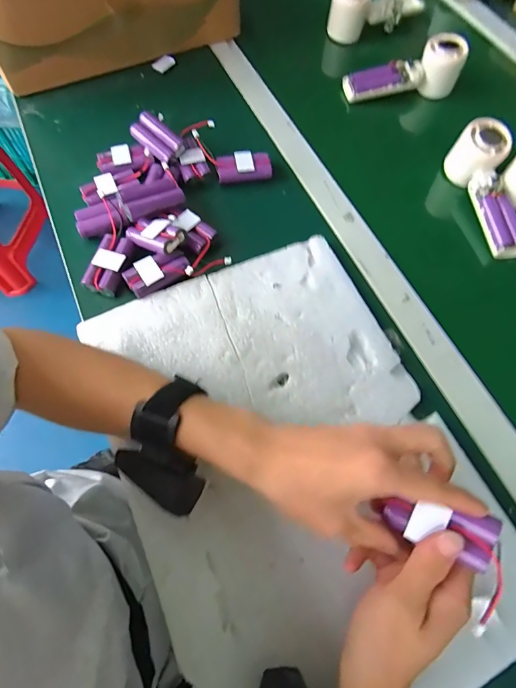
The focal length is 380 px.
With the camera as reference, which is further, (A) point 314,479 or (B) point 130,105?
(B) point 130,105

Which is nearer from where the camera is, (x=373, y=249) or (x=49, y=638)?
(x=49, y=638)

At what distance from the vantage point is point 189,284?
1.328 feet

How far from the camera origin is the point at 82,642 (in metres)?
0.252

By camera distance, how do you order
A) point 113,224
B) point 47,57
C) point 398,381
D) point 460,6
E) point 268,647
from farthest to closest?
point 460,6 > point 47,57 > point 113,224 > point 398,381 > point 268,647

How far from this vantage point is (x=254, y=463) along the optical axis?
0.240 m

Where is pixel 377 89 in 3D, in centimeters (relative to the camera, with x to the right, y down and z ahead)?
(17.1, -36.3, 53.7)

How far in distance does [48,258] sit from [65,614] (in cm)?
120.2

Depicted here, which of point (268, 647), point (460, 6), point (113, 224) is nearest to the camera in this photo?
point (268, 647)

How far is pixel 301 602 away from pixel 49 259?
4.148 feet

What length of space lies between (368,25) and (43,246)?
42.10 inches

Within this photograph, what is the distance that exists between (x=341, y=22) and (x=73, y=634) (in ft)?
2.697

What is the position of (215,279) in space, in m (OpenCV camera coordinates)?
(-0.046, -0.069, 0.405)

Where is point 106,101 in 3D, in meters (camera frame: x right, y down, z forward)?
(-0.210, -0.338, 0.525)

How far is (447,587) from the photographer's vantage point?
23.1cm

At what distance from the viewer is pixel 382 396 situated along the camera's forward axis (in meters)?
0.356

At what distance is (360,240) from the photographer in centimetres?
44.4

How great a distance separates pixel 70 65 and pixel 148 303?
0.391m

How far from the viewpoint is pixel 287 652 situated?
0.888 ft

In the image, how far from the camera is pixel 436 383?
383 millimetres

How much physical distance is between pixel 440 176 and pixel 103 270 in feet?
1.457

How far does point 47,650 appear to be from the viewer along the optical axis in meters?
0.227

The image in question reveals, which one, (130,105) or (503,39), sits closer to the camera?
(130,105)
